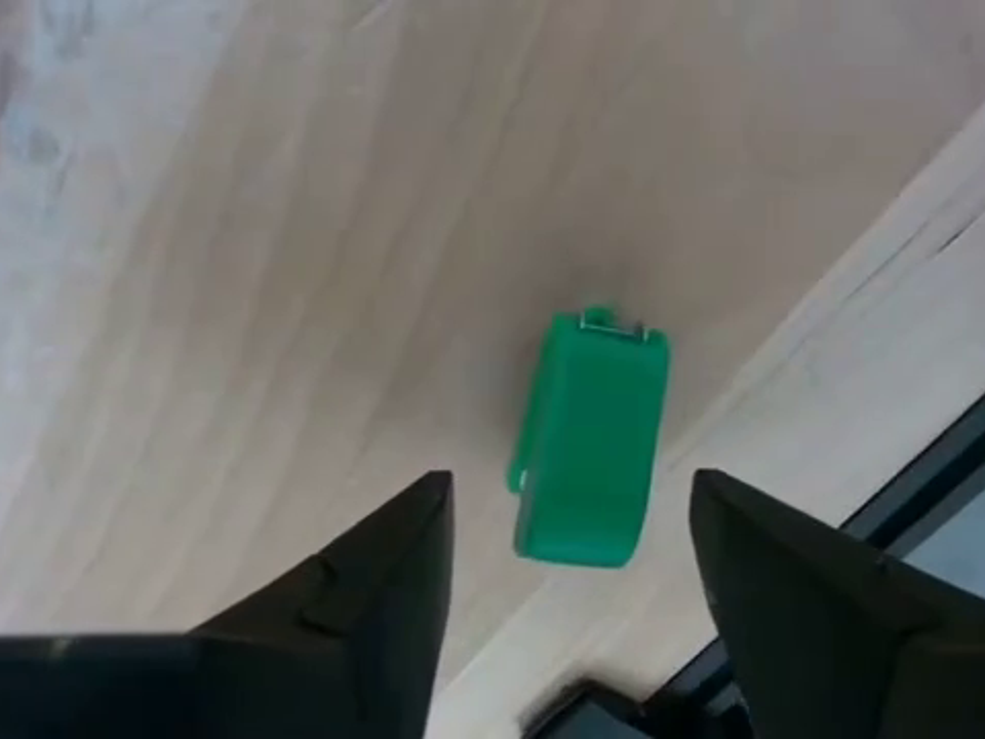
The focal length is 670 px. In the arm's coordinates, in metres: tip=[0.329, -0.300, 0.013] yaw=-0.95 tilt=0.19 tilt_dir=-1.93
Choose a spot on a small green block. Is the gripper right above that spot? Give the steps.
Small green block: at (589, 436)
Spot straight below the gripper: (569, 492)
Offset right in the image ~ 0.002 m
Offset up in the image ~ 0.015 m
Image right, in the arm's axes = (cos(yaw), sin(yaw)) = (cos(-0.95), sin(-0.95)) = (0.582, -0.813)
Image up, in the arm's axes = (-sin(yaw), cos(yaw)) = (0.813, 0.582)
Move = offset right * image right + offset up * image up = 0.002 * (0.582, -0.813) + 0.015 * (0.813, 0.582) = (0.013, 0.007) m
Goal = tip + move = (0.329, -0.300) + (0.013, 0.007) = (0.342, -0.293) m
Length of the move = sqrt(0.013**2 + 0.007**2) = 0.015 m
Lined up (within 0.02 m)? 0.015 < 0.02, so yes
